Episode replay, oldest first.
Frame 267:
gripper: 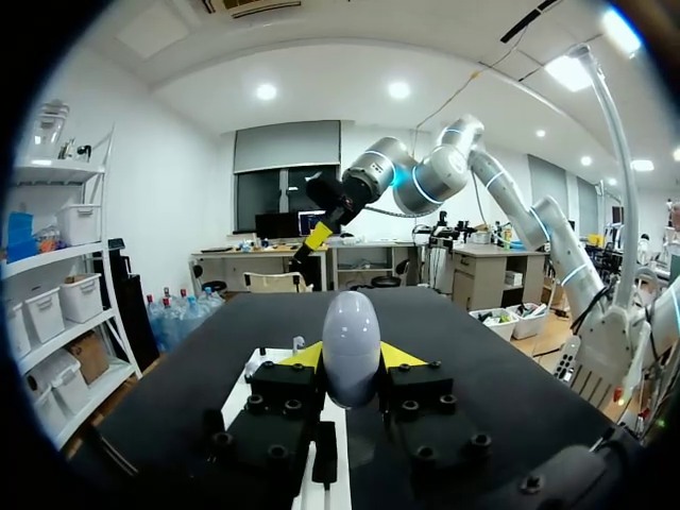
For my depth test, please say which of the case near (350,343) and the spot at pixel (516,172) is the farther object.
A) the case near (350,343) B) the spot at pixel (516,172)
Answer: B)
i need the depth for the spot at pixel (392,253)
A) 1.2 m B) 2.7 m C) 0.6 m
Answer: B)
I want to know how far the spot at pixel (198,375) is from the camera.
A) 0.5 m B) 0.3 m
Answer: B)
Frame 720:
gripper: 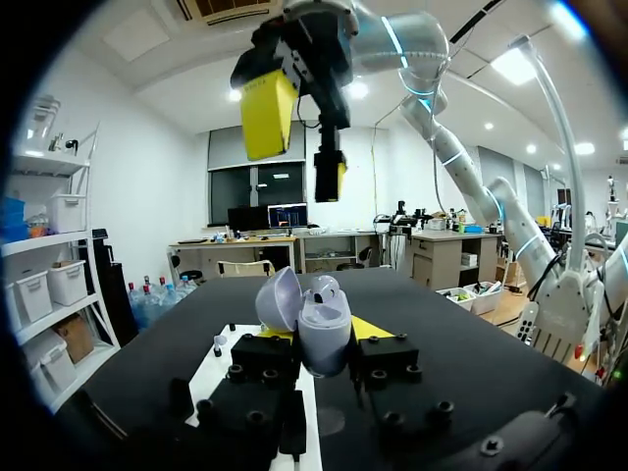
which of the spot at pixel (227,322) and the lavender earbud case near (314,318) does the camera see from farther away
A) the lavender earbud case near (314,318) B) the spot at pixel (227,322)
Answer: B)
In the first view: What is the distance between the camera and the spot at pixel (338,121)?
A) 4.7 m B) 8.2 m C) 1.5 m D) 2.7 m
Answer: D)
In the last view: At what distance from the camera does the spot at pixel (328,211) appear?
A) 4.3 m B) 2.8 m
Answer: B)
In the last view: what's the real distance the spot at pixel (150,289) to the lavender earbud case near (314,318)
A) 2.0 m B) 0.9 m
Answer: A)
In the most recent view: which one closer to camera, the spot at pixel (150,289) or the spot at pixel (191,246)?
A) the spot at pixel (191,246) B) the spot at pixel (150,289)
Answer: B)
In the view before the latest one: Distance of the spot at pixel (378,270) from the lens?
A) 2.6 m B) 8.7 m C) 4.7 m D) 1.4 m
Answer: A)
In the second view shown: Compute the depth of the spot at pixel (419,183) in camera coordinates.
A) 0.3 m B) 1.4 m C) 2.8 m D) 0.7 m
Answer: C)
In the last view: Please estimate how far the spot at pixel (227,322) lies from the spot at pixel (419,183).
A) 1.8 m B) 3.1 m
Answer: B)
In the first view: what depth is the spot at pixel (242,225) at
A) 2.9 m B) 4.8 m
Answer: A)
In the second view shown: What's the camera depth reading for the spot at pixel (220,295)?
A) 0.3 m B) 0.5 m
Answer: B)
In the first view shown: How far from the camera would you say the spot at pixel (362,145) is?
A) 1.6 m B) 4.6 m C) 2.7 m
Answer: C)
